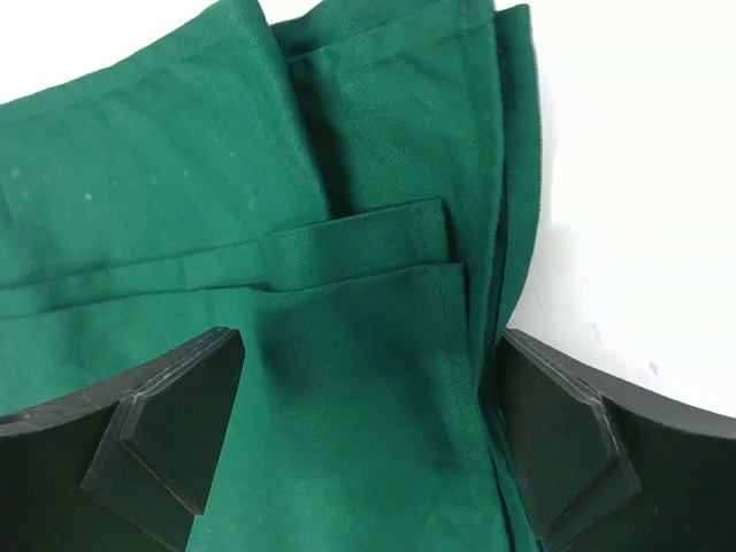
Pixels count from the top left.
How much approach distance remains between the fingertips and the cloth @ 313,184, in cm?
3.0 cm
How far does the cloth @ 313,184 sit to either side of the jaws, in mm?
Left: 13 mm
